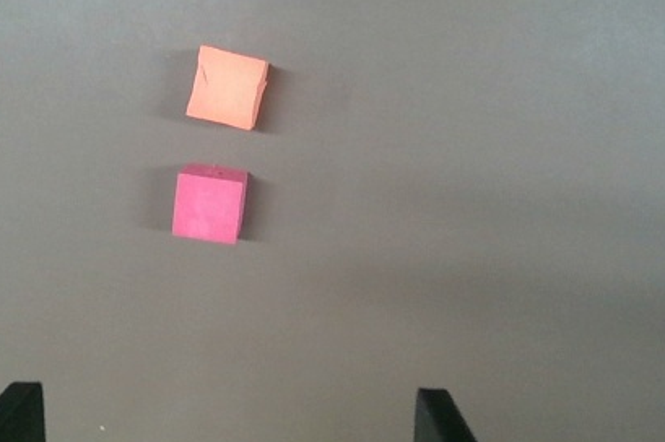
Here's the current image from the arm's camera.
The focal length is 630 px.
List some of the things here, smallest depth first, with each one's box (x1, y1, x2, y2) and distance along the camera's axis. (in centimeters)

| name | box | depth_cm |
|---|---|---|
| orange cube | [187, 46, 268, 130] | 55.5 |
| pink cube | [172, 164, 249, 245] | 57.4 |

